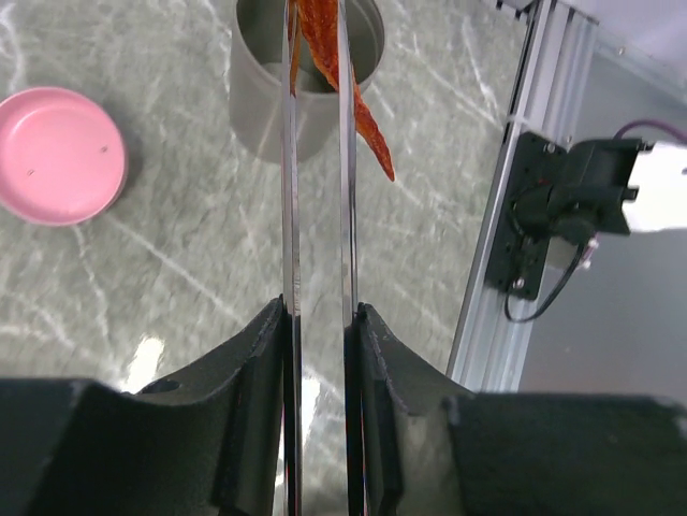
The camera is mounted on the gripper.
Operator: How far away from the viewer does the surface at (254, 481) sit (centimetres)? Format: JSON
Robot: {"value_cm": 8.5}
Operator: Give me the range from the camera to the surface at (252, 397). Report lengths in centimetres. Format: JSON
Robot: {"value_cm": 8.2}
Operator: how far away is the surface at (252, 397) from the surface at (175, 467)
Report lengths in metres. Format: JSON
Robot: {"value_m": 0.029}
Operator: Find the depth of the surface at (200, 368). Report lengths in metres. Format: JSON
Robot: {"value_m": 0.087}
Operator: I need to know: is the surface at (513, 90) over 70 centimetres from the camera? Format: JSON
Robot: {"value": false}
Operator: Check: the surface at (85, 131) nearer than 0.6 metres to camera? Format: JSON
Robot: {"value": true}
